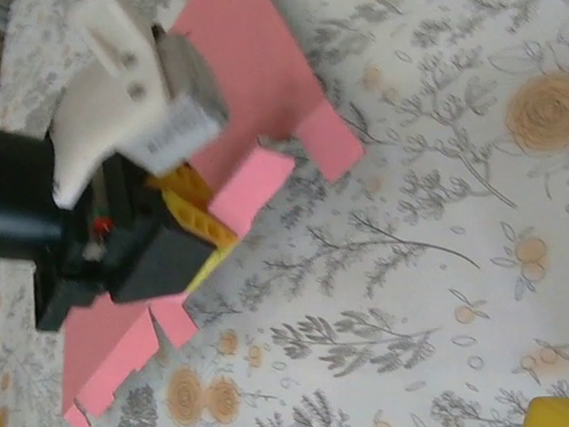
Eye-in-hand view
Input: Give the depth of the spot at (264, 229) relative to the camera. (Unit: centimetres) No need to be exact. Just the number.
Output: 35
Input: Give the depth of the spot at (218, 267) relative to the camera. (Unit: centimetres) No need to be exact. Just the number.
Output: 38
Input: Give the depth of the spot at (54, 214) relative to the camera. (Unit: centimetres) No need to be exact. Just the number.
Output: 21
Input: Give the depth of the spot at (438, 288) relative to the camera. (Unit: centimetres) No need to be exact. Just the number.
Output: 26
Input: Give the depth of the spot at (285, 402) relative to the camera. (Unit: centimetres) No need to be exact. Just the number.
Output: 31
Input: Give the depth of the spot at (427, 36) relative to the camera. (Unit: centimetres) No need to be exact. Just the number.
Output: 30
